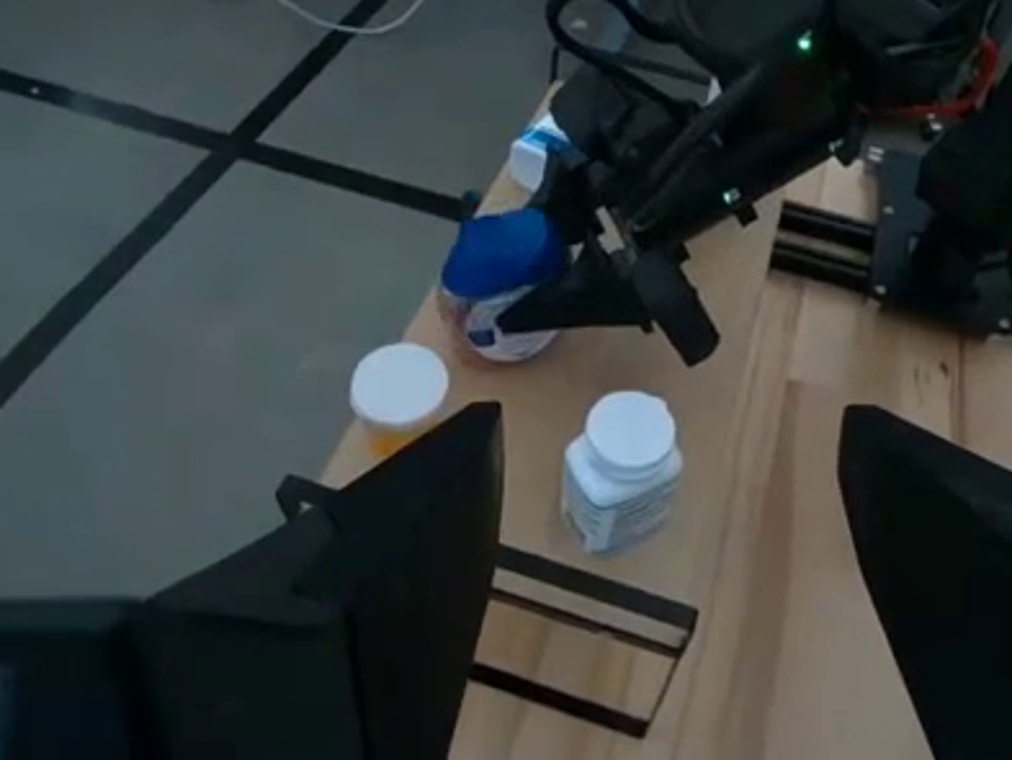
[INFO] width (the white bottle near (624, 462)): 5 cm.
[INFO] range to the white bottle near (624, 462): 35 cm.
